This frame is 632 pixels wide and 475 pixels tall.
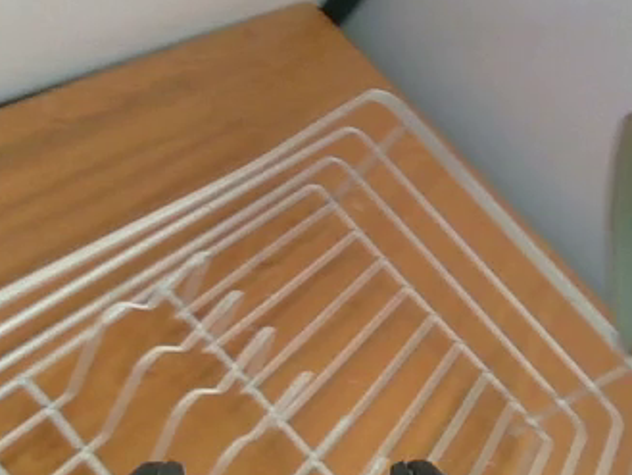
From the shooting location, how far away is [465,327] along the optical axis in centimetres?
65.4

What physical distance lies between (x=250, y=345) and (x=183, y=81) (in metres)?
0.247

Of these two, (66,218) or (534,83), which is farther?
(534,83)

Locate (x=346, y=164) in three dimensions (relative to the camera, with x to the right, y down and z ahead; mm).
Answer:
(27, -65, 675)

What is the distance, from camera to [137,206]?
20.36 inches

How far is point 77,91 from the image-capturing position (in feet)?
1.799

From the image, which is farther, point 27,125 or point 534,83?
point 534,83

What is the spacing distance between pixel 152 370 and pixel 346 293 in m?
0.184

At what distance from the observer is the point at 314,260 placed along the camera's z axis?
23.26 inches

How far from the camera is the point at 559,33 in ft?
2.601

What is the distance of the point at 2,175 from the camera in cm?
46.7

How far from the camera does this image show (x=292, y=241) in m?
0.592

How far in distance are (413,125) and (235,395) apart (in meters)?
0.438

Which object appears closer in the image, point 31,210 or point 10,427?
point 10,427

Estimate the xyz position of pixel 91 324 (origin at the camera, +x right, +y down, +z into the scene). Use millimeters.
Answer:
(-135, 52, 444)

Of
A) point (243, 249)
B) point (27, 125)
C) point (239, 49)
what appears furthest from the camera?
point (239, 49)

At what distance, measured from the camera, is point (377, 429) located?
53.0 centimetres

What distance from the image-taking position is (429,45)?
0.864m

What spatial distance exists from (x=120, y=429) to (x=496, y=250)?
45.5cm

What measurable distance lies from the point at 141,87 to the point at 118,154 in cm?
8.1

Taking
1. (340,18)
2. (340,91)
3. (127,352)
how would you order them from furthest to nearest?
(340,18), (340,91), (127,352)

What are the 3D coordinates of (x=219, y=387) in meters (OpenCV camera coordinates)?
(-0.060, 0.093, 0.465)

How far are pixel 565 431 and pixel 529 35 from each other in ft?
1.344
